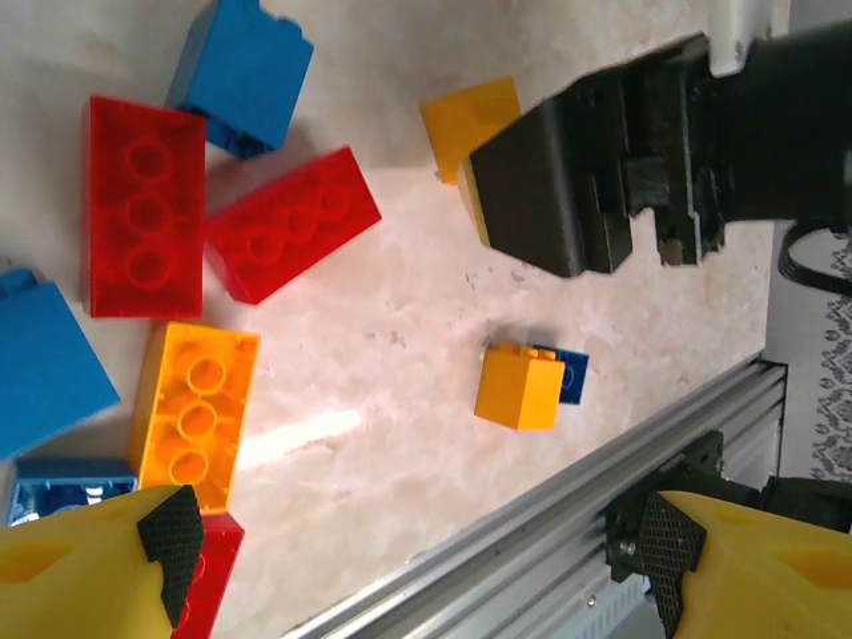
Prompt: is the blue brick located at (55, 382) on the right of the claw? Write 1 for yes and 0 for no.
Response: 0

Prompt: What displacement of the blue lego located at (244, 63), in camera-frame left/right, up/down and forward/back, would make it coincide with the blue brick located at (55, 382)? No need to be exact.
Response: 44 millimetres to the left, 97 millimetres down and 21 millimetres back

